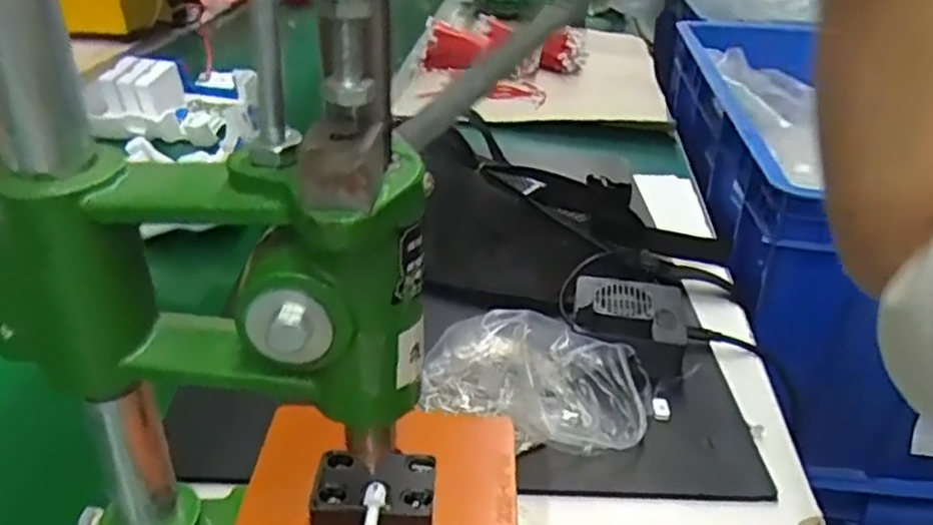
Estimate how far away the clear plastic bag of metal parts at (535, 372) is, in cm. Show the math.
Edge pixels: (426, 353), (645, 434)
True size ≈ 14.8 cm
Apparent size = √((645 - 426)² + (434 - 353)²) = 233 px
Focal length ≈ 730 px
Distance from the camera = focal length × true size / apparent size = 730 × 14.8 / 233 = 46.4 cm
